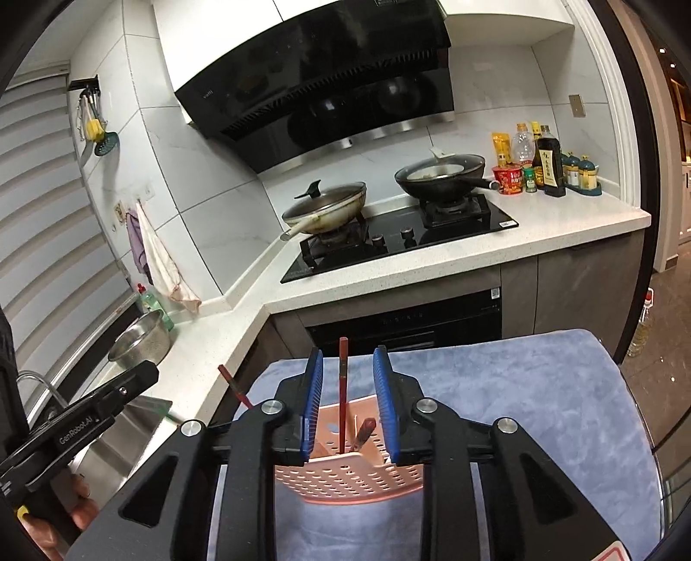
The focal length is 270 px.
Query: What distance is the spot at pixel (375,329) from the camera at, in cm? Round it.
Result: 79
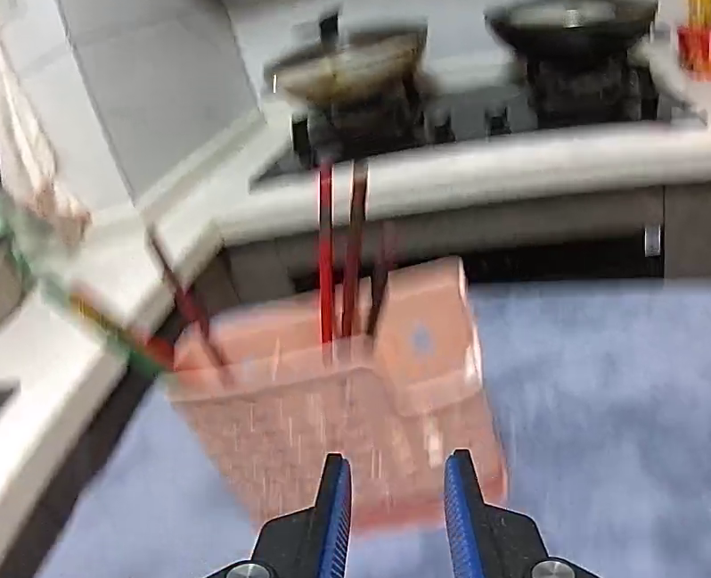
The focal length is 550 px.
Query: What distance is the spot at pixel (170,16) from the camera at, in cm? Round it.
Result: 101
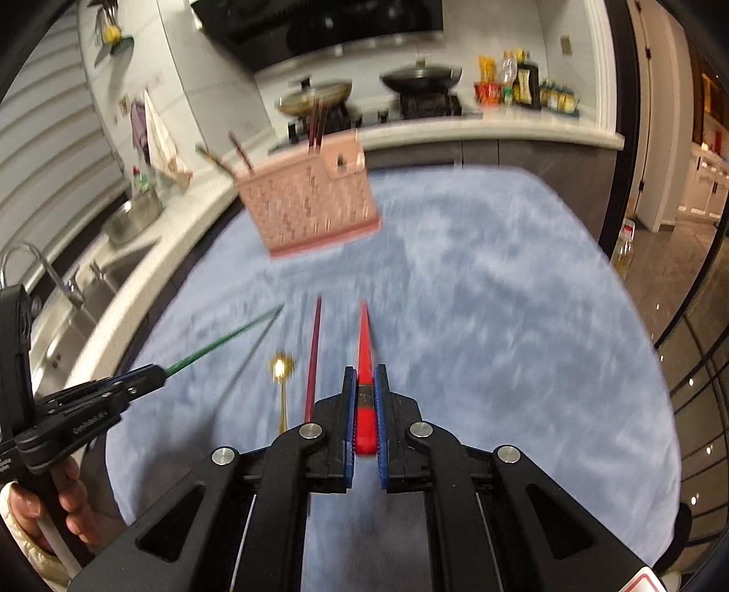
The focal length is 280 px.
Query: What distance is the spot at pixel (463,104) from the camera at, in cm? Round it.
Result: 91
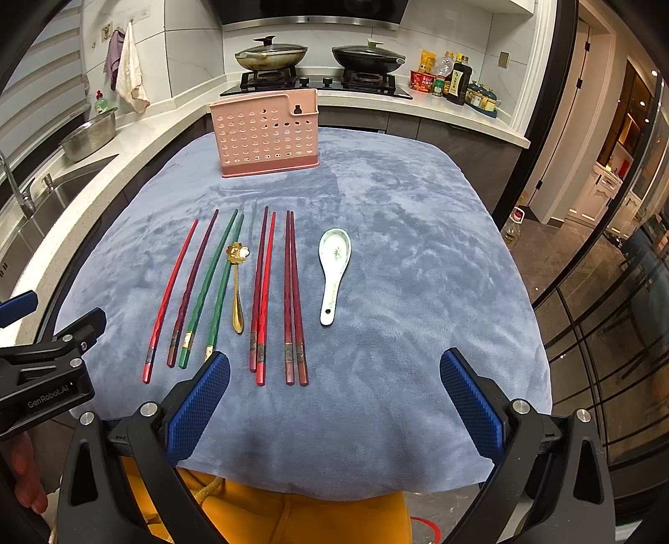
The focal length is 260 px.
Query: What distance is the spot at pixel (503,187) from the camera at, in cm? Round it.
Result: 99
